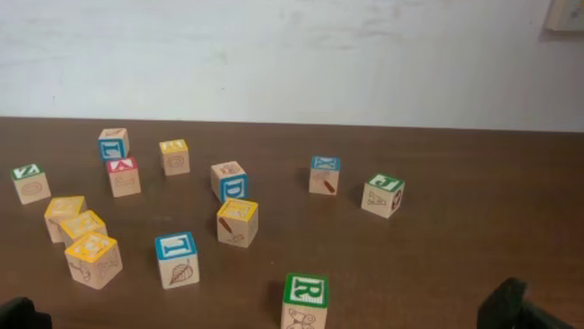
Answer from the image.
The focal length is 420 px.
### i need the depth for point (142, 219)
0.406 meters

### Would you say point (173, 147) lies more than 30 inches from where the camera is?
No

